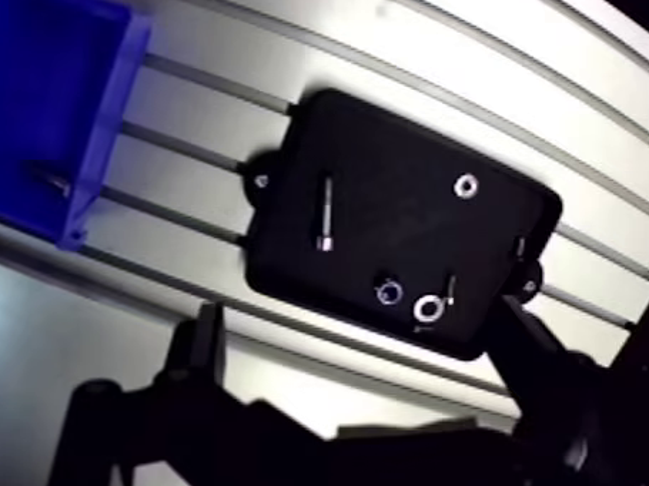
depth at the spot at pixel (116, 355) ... 403 mm
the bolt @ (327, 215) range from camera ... 371 mm
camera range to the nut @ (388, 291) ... 404 mm
